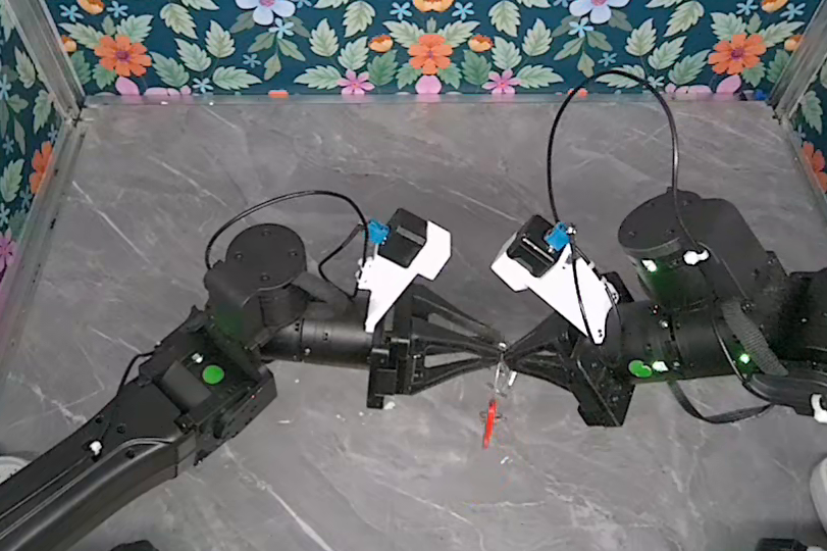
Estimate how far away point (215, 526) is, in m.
0.828
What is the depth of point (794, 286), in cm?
46.7
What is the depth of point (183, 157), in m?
1.160
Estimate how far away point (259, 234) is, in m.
0.544
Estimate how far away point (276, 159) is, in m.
1.154
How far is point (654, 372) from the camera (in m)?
0.508
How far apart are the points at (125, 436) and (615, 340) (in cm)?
33.9
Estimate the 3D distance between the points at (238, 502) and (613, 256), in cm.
57.9
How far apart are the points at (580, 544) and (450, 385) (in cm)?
36.0
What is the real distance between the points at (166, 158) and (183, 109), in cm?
10.2
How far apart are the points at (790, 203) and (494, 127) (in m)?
0.451
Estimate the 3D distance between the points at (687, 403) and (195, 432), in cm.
34.9
